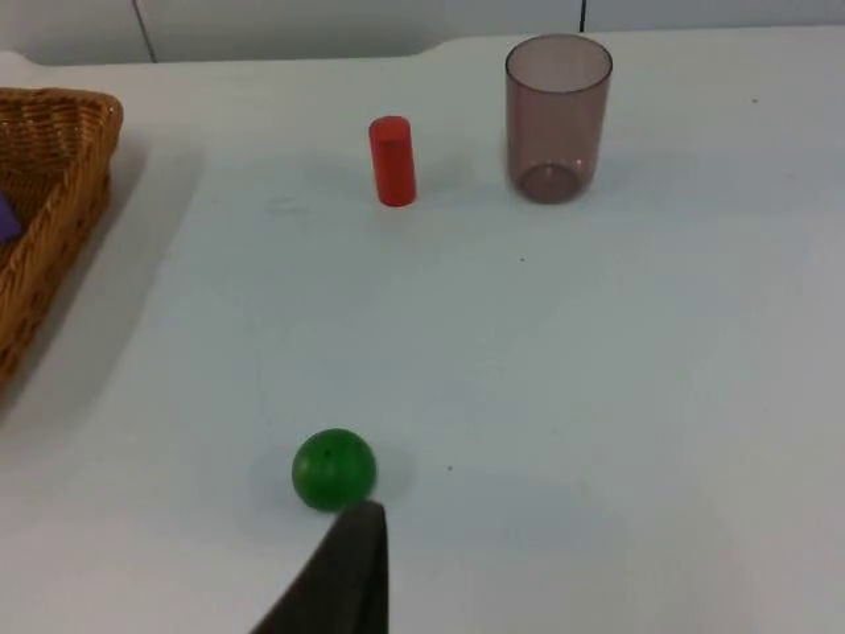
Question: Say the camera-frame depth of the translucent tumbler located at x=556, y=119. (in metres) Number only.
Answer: 0.517

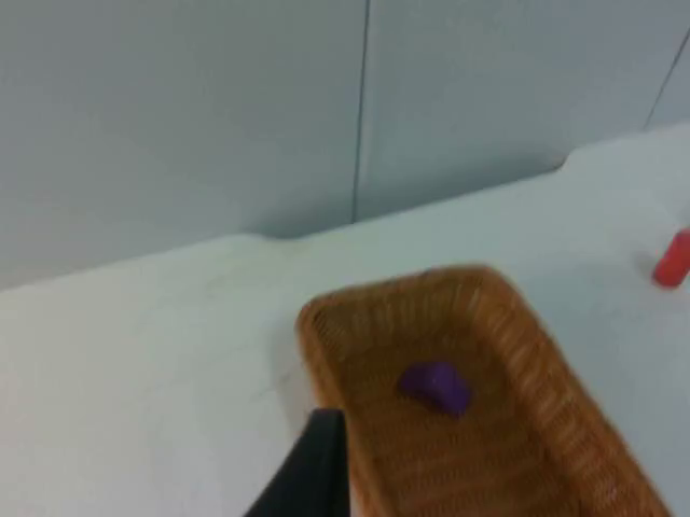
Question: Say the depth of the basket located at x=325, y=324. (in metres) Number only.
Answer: 0.571

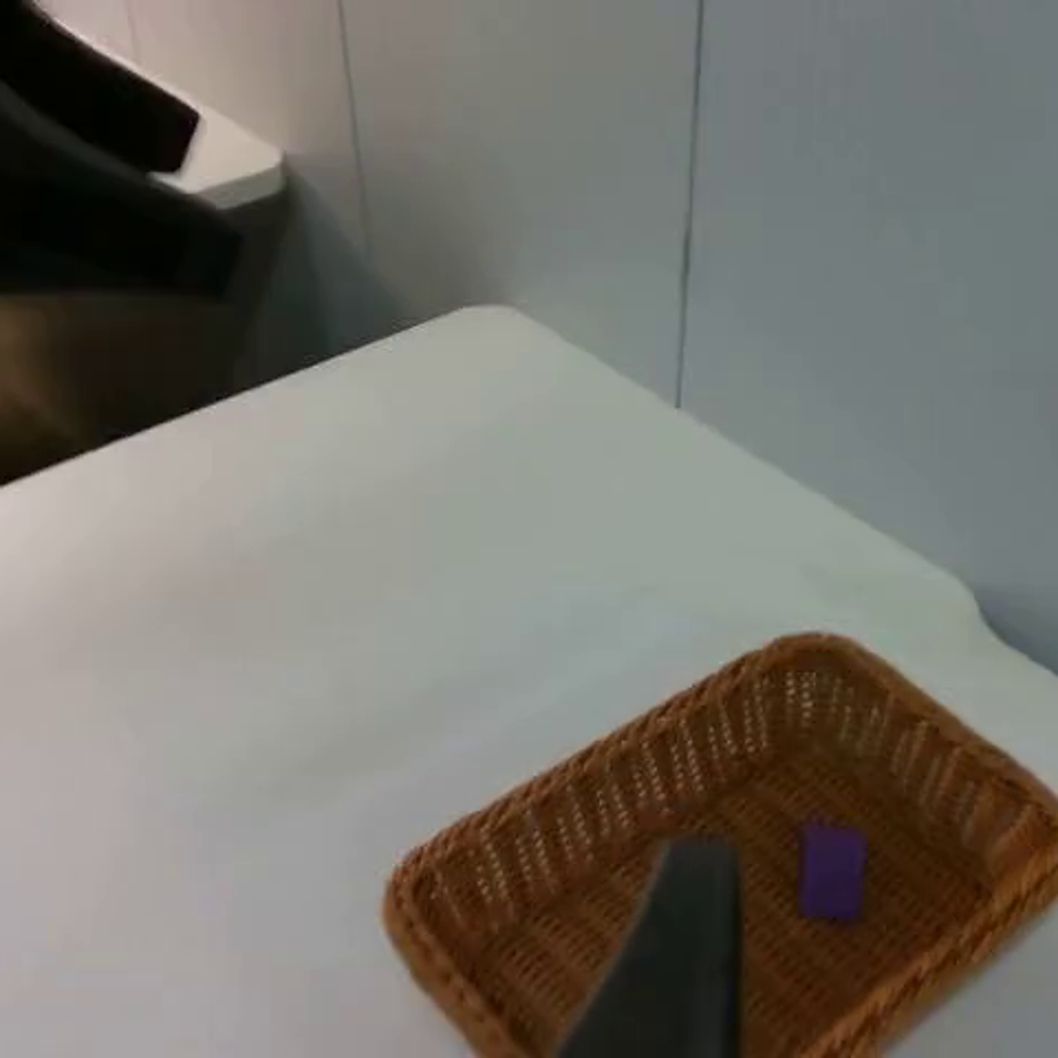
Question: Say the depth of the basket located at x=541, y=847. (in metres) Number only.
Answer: 0.645

